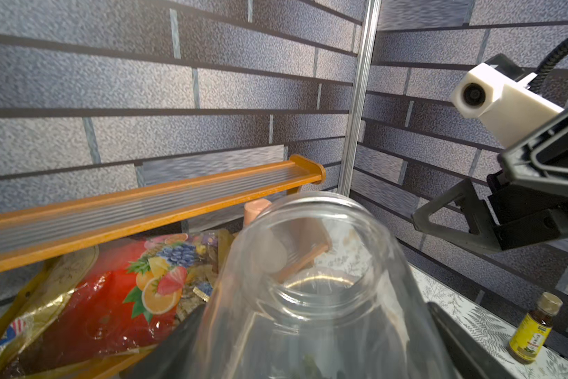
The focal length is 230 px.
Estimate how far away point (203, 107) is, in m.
0.49
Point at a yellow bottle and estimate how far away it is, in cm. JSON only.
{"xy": [531, 331], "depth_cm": 46.6}
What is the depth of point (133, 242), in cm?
36.0
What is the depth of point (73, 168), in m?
0.37
